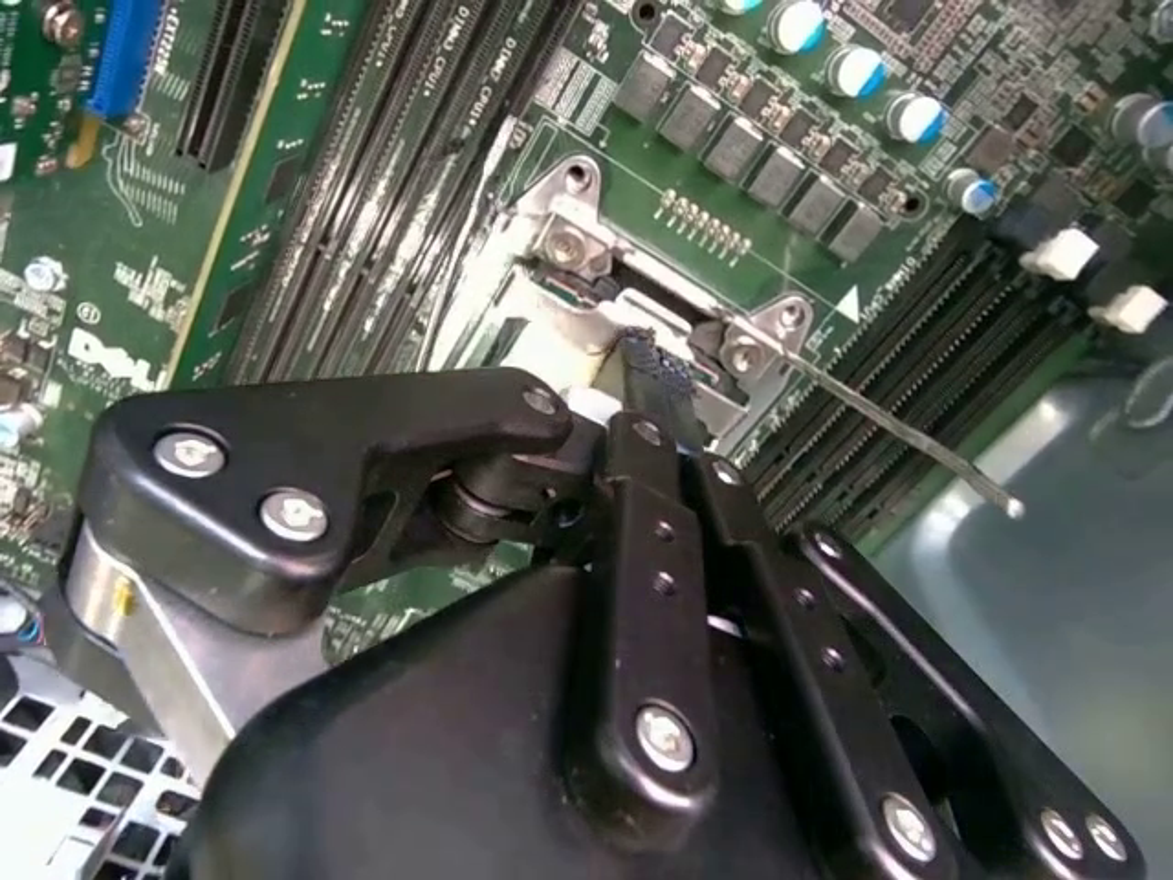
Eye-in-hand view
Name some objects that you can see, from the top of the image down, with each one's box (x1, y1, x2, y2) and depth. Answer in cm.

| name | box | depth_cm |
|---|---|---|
| blue connector | [86, 0, 165, 121] | 13.2 |
| green computer motherboard | [0, 0, 1173, 585] | 15.4 |
| black memory slot | [176, 0, 290, 172] | 13.2 |
| black memory slot | [231, 0, 433, 383] | 13.6 |
| black memory slot | [268, 0, 488, 381] | 16.0 |
| silver blue capacitor | [827, 46, 887, 99] | 13.2 |
| silver blue capacitor | [885, 92, 948, 145] | 13.4 |
| silver blue capacitor | [946, 169, 999, 216] | 13.9 |
| black memory slot | [746, 218, 984, 493] | 15.2 |
| black memory slot | [766, 258, 1008, 524] | 15.6 |
| perforated metal panel | [0, 658, 198, 880] | 23.9 |

